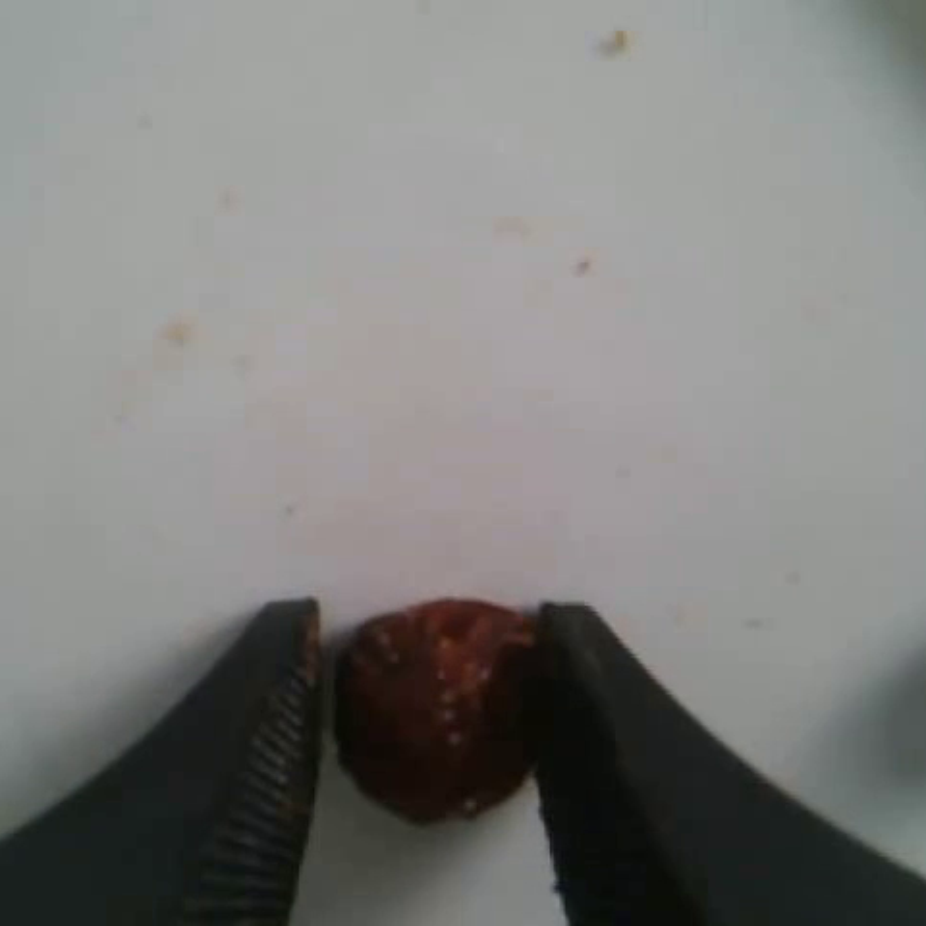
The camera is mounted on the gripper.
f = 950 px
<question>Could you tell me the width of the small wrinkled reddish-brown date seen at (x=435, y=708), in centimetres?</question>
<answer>2.4</answer>
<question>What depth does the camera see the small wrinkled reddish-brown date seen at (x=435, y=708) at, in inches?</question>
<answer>4.1</answer>
